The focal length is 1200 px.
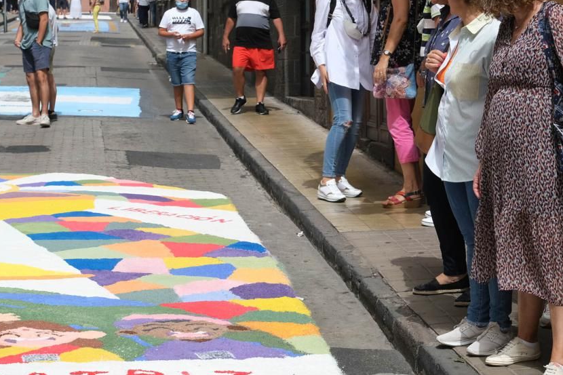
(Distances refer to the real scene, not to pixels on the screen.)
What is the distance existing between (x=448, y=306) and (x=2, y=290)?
2541 millimetres

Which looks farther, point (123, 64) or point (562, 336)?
point (123, 64)

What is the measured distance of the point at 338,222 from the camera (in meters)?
8.72

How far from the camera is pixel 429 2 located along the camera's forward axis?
26.7ft

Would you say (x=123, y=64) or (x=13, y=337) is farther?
(x=123, y=64)

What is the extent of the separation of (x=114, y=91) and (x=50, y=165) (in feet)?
24.9

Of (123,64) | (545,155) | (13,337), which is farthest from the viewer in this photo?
(123,64)

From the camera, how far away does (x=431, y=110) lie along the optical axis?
6.24 meters

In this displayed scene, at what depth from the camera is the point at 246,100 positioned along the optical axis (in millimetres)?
17024

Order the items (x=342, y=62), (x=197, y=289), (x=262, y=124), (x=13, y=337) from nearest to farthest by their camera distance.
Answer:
(x=13, y=337), (x=197, y=289), (x=342, y=62), (x=262, y=124)

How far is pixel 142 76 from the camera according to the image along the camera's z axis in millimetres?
22233

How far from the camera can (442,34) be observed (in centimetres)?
670

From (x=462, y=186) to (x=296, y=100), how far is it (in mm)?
10731

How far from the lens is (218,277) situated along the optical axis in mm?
7484

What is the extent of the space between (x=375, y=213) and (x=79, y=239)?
223 cm

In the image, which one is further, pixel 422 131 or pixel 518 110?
pixel 422 131

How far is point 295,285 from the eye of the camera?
7.42m

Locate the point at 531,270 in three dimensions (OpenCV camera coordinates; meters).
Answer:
(1.03, 0.34, 5.03)

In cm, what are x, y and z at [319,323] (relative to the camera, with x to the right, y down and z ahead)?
(21, 74, 655)

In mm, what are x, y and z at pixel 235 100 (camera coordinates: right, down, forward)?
(-626, -1188, 16426)

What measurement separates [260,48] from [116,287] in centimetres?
862

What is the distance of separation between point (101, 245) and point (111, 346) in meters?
2.45

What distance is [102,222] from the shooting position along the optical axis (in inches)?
355
